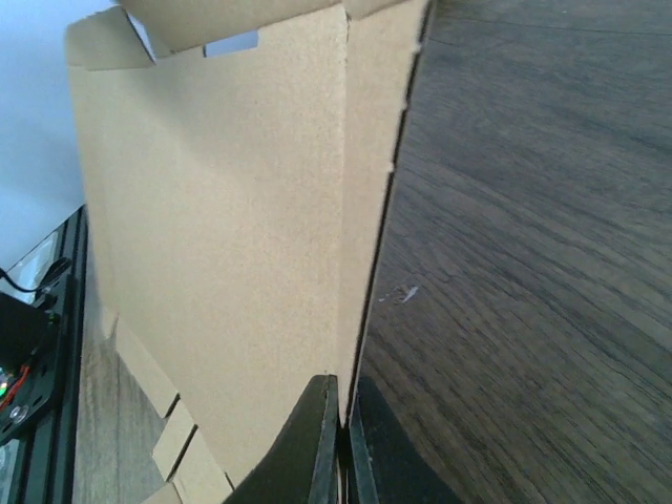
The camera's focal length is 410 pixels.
Of point (412,319) and point (558,295), which lies nearer to the camera?
Point (558,295).
What's the camera depth reading for point (633,227)? Report lengths in mm. A rough figure will do.
185 mm.
How much distance separates the camera from point (569,326)? Report lengths in mm. A rough figure will do.
175 mm.
In this picture, how far from the camera is point (452,432)? Report lengths in mm. A rough figure will do.
175 mm.
